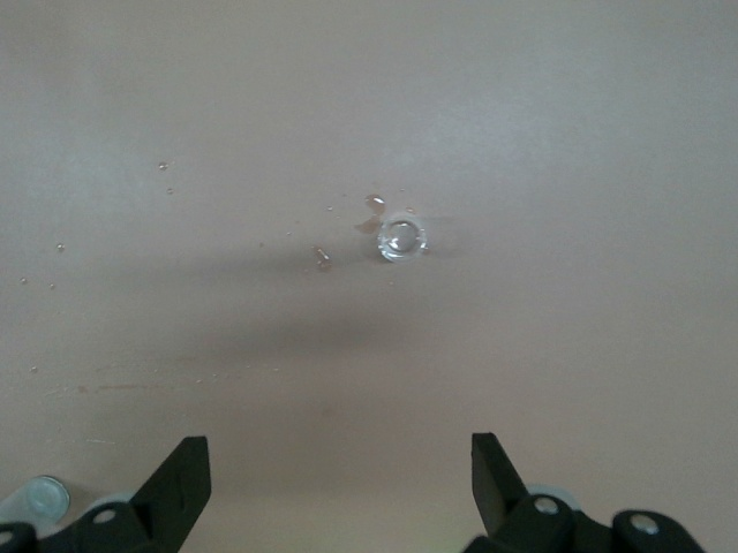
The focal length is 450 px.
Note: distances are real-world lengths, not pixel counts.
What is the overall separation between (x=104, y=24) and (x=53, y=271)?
1.035 feet

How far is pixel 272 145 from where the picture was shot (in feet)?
1.74

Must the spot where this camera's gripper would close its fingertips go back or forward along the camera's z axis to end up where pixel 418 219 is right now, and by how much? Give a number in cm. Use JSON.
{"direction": "forward", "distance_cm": 37.2}

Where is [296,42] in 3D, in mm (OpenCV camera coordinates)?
(-86, -270, 506)

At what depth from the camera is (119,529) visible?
99 mm

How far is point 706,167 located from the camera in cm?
49.7

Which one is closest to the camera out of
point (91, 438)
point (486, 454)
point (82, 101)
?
point (486, 454)

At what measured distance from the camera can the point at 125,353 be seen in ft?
1.97

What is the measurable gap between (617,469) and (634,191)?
0.36 metres

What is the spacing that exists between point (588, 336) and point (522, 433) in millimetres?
152

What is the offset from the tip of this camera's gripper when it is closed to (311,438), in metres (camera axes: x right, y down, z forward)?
(-0.071, 0.158, 0.441)

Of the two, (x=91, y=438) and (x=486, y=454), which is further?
(x=91, y=438)

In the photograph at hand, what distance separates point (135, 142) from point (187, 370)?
0.30m

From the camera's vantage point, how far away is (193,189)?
0.55m

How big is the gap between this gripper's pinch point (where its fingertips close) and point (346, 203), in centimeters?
40.4

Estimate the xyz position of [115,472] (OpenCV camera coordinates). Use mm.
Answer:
(-371, 282, 640)

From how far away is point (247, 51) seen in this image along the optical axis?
20.16 inches

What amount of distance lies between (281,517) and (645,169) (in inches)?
25.76

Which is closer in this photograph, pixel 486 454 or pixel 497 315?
pixel 486 454

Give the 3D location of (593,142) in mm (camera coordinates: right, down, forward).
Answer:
(251, -154, 502)

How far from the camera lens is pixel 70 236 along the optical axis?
1.885ft

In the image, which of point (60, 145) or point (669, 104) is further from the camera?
point (60, 145)

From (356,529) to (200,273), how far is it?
0.42m

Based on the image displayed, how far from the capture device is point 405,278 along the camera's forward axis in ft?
1.81

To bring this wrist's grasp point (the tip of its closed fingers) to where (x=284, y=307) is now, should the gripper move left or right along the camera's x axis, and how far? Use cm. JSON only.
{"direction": "left", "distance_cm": 10.1}

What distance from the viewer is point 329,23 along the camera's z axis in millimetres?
500

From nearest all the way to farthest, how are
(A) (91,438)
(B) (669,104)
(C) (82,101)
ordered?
(B) (669,104)
(C) (82,101)
(A) (91,438)
